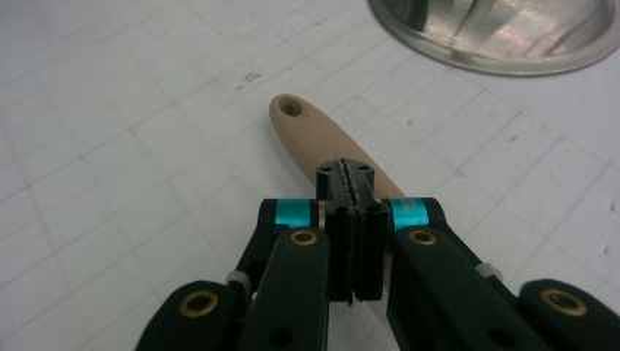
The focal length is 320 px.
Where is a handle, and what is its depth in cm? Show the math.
Pixel: (318, 142)
Opposite edges: (308, 178), (348, 138)
Size in the image = √((348 - 308)² + (178 - 138)²) = 57 px
Physical size ≈ 2.0 cm
Depth = focal length · physical size / size in the image = 320 · 2.0 / 57 = 11.2 cm
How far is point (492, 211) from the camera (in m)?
0.12
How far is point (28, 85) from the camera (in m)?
0.17
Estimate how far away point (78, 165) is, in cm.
14.2
